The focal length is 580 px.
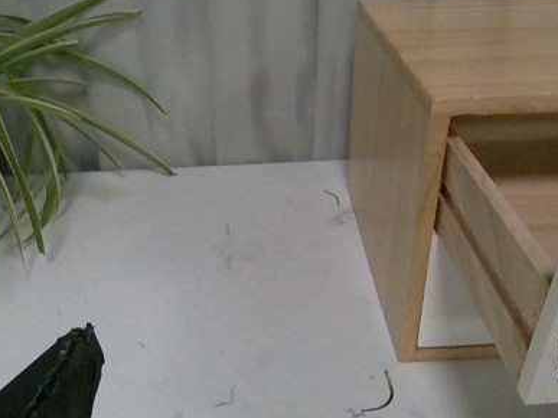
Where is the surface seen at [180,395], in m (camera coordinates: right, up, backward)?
(-0.069, -0.131, -0.403)

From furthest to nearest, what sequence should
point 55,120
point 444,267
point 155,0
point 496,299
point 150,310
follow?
point 55,120 → point 155,0 → point 150,310 → point 444,267 → point 496,299

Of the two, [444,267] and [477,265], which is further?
[444,267]

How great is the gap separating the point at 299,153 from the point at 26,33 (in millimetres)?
320

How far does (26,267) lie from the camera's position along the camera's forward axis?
0.523 m

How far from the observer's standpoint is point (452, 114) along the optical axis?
0.319 m

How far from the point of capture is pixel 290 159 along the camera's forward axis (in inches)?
27.15

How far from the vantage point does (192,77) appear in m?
0.625

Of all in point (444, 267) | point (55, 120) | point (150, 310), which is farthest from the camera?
point (55, 120)

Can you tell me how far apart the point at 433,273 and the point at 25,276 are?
1.172 feet

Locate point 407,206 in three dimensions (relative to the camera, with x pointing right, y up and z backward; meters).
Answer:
(0.083, 0.002, -0.378)

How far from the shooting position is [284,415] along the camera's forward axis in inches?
15.30

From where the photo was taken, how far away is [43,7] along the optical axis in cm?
56.9

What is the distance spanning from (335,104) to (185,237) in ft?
0.730

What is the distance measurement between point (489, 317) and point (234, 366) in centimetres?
20.2

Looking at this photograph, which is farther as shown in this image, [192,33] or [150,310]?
[192,33]

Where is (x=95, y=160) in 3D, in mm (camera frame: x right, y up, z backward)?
(-216, 57, -670)

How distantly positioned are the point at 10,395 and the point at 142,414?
13.29 inches

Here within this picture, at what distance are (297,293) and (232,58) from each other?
0.877 ft

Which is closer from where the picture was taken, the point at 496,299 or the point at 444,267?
the point at 496,299

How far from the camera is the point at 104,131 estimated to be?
619 millimetres

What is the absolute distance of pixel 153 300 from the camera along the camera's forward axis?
0.487m

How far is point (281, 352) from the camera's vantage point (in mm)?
436
